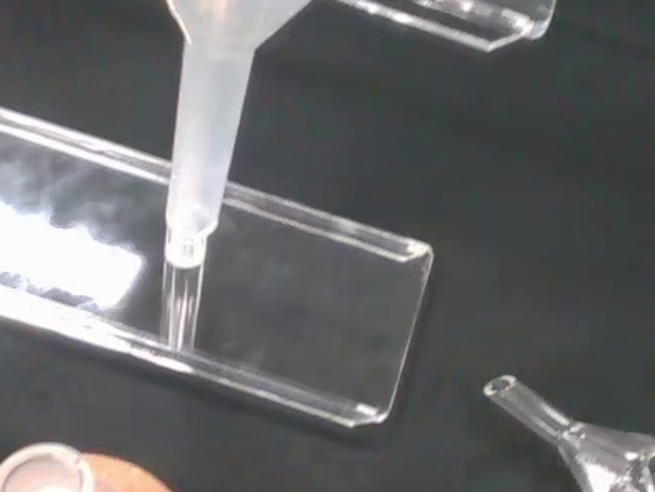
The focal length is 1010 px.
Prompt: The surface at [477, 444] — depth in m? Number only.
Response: 0.393

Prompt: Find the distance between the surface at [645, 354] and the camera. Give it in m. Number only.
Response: 0.438

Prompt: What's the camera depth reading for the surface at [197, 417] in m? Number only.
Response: 0.378

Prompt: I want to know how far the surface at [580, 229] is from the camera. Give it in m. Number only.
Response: 0.483

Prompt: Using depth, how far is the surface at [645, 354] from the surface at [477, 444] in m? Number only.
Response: 0.095

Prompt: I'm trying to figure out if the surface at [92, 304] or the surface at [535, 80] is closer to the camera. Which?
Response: surface at [92, 304]

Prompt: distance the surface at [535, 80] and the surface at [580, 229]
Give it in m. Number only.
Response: 0.106

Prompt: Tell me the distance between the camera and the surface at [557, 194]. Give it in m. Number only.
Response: 0.496

